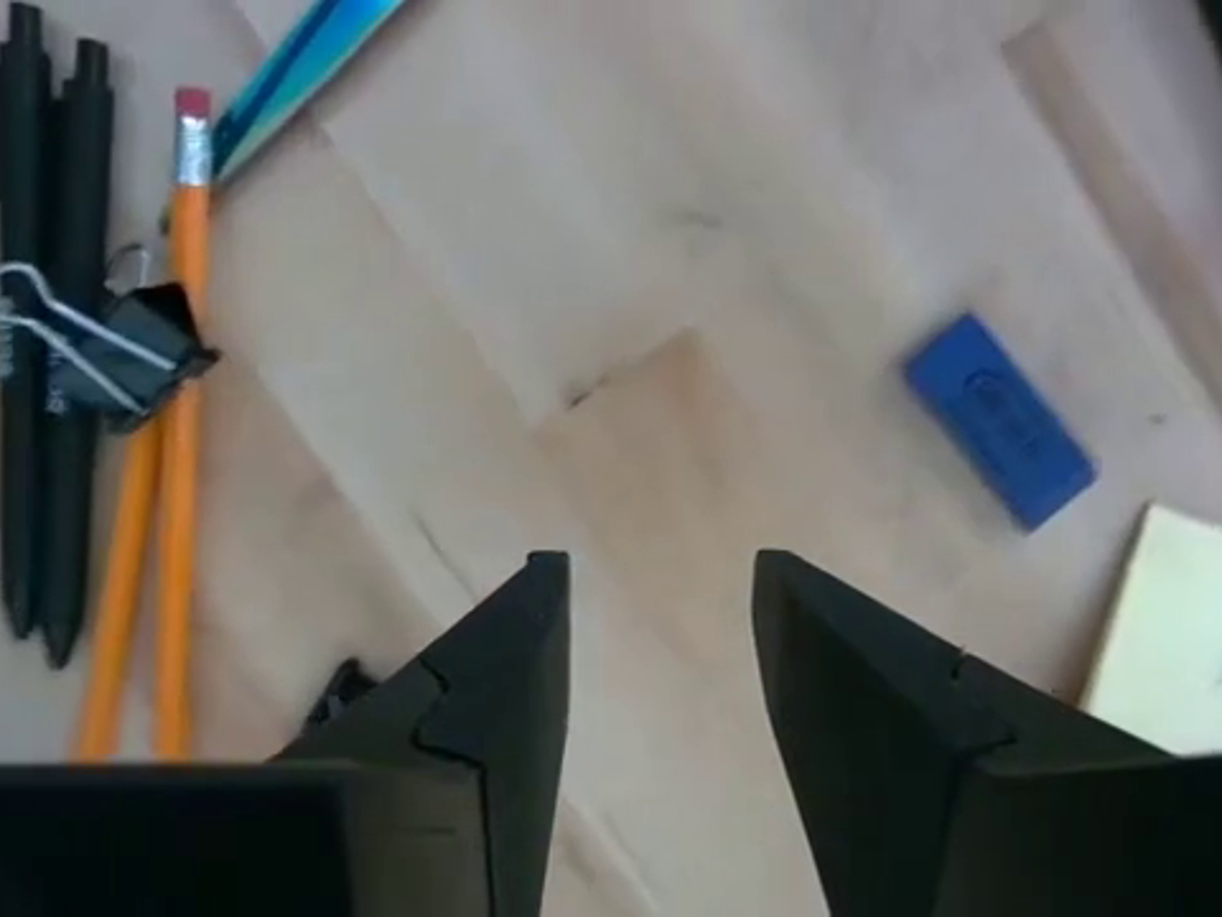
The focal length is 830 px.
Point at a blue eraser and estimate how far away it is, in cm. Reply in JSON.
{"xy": [999, 419], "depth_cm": 18.7}
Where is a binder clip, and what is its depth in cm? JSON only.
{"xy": [110, 332], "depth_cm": 17.5}
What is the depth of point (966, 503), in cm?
19.2
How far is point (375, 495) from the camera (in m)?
0.195
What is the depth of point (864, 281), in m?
0.186
